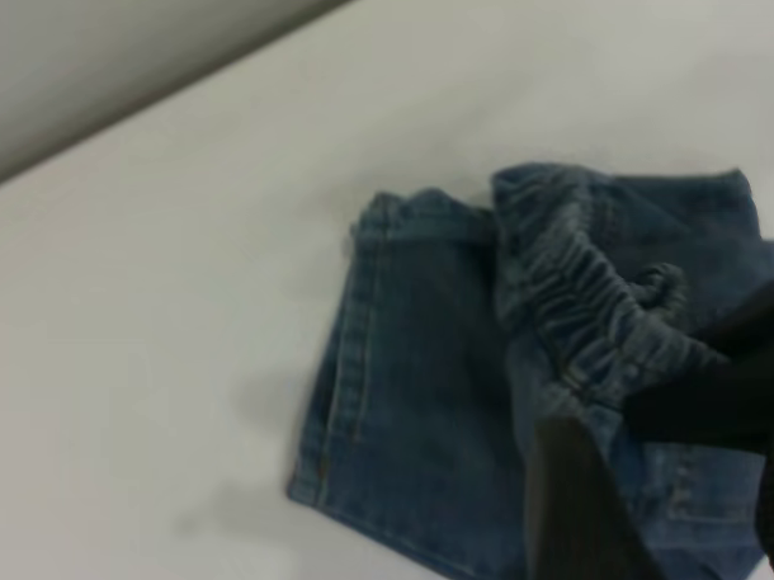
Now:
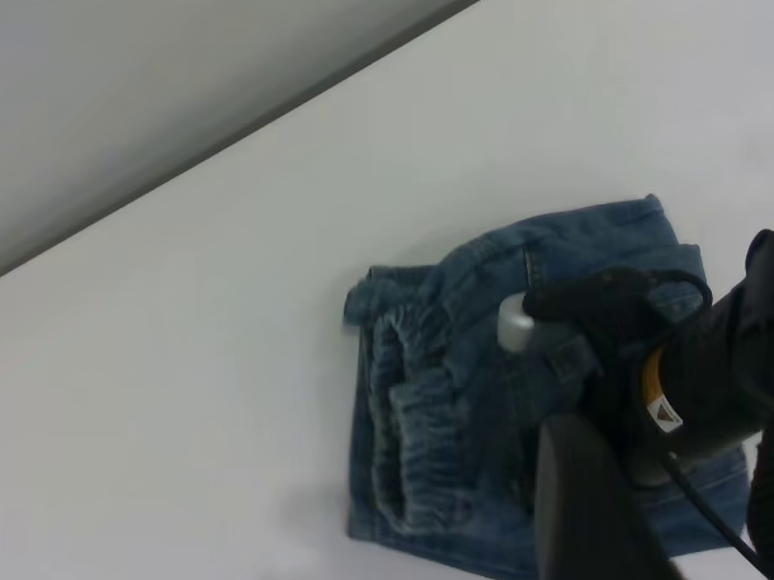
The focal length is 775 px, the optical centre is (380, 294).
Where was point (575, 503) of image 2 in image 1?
on the gripper
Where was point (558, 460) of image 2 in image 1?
on the gripper
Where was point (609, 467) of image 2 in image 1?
on the gripper
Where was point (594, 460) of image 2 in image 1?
on the gripper
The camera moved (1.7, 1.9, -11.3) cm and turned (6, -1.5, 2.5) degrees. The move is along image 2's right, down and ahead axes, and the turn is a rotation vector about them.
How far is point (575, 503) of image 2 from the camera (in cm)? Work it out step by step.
Match in image 1: it moves with the camera, so can't triangulate
Depth by eye ~ 9.8 cm
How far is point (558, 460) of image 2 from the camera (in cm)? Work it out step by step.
Match in image 1: it moves with the camera, so can't triangulate
Depth by eye ~ 11.1 cm
